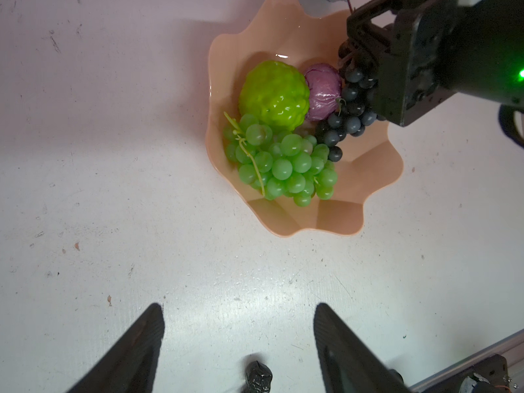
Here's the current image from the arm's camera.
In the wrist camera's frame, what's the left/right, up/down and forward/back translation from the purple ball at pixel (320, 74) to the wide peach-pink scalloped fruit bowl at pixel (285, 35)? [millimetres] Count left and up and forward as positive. [+40, +44, +3]
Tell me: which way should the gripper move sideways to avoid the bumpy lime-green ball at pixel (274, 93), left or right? left
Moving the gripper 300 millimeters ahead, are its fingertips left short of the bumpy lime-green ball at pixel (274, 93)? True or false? false
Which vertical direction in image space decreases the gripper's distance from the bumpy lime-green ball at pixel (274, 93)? up
